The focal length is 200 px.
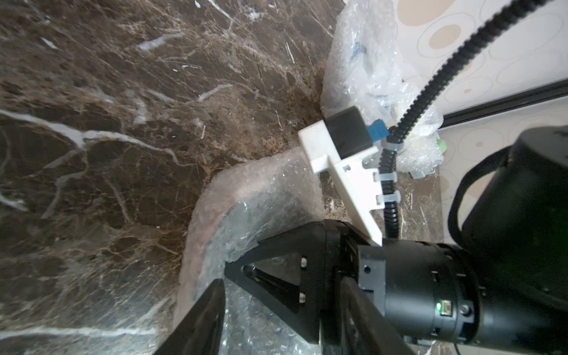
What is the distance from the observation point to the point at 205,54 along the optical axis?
19.2 centimetres

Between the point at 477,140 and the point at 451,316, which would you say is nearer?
the point at 451,316

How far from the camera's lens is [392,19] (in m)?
0.257

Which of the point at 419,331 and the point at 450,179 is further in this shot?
the point at 450,179

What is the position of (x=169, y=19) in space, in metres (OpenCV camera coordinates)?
(-0.098, -0.130, 0.174)

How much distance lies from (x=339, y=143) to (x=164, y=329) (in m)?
0.179

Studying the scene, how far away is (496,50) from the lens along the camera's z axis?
47.3 cm

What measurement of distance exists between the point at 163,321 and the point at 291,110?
0.232 metres

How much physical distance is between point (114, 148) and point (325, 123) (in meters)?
0.150

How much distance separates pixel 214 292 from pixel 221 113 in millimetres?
155

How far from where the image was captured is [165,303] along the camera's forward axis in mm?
149

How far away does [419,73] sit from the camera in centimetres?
55.8

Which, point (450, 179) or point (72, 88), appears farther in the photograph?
point (450, 179)

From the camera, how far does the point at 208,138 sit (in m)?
0.184

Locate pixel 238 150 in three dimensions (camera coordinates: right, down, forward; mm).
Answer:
(-43, -25, 201)

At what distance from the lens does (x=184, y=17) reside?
18.3 centimetres

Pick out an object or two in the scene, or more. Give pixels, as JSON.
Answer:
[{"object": "wrap", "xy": [258, 190]}]

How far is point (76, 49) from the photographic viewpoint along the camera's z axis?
134 mm
